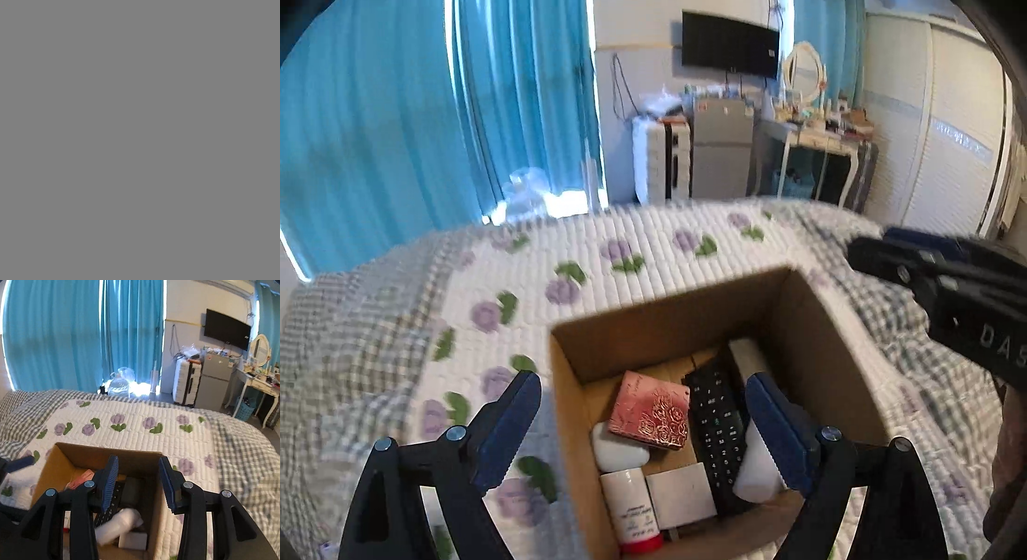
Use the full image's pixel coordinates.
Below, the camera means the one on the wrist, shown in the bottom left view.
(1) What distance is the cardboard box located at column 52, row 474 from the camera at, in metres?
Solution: 0.211
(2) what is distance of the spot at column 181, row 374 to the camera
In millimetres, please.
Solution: 1474
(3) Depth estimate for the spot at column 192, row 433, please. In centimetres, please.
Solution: 38.3
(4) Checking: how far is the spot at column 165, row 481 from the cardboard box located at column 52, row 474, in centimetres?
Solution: 24.3
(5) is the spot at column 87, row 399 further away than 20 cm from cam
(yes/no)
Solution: Yes
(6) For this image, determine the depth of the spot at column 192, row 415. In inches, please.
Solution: 17.1
